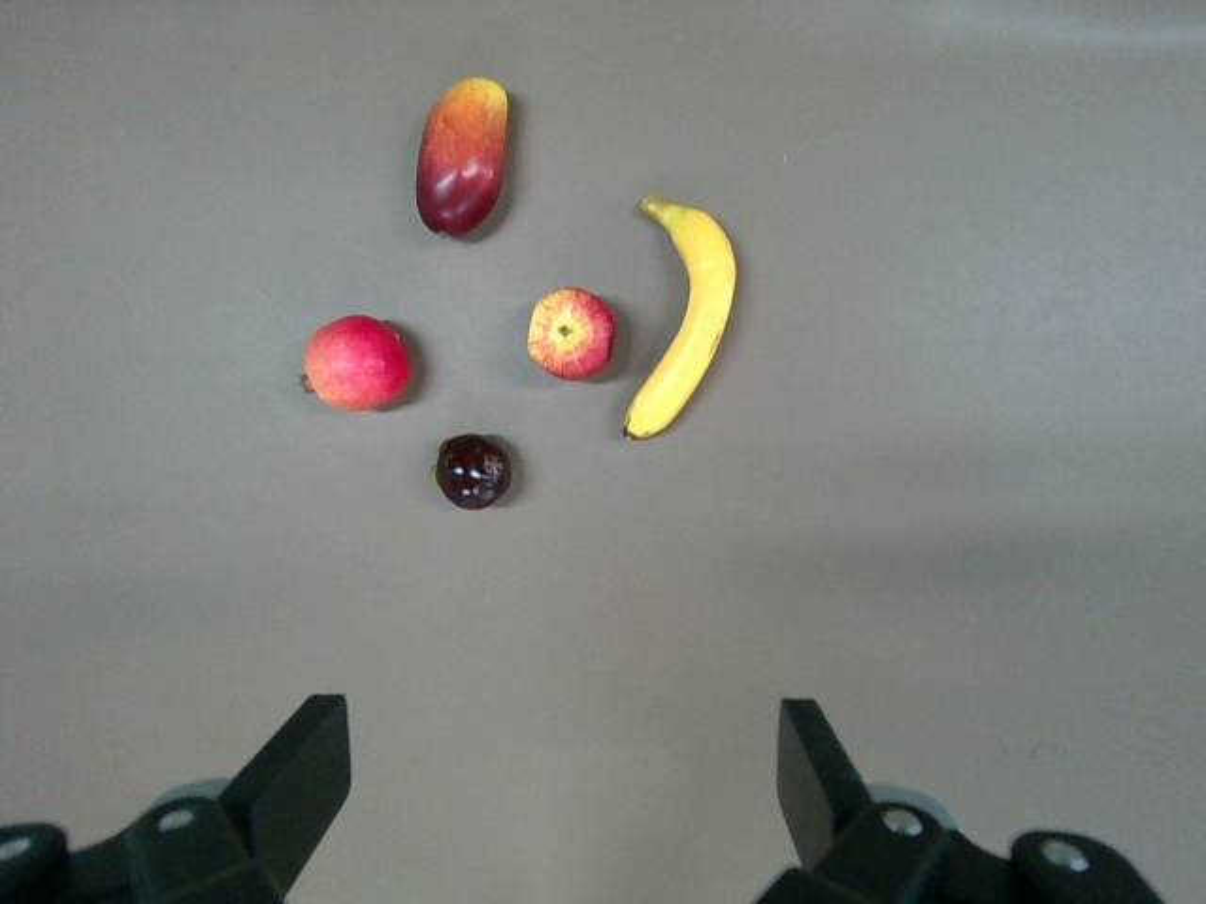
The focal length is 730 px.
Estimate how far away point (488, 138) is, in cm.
55.1
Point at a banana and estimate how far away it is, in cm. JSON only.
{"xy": [701, 243], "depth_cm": 55.5}
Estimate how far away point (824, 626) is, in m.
0.608
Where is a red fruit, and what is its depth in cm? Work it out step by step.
Location: (358, 358)
Opposite edges: (304, 362), (409, 362)
Size in the image = 409 − 304 = 105 px
Physical size ≈ 7.9 cm
Depth = focal length × physical size / size in the image = 730 × 7.9 / 105 = 54.9 cm
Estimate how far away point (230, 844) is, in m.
0.097
